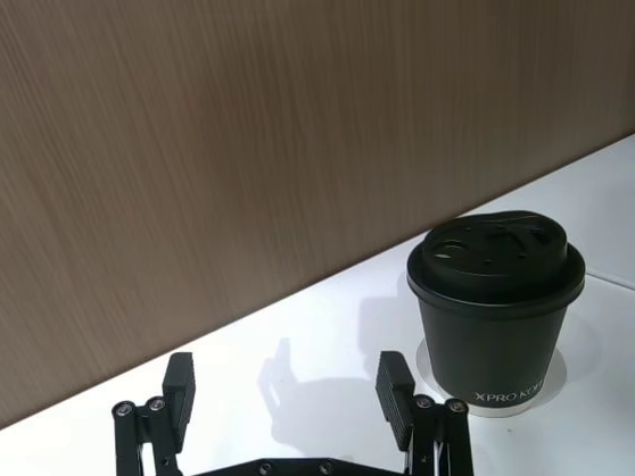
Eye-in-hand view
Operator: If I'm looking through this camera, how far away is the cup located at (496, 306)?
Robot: 211 millimetres
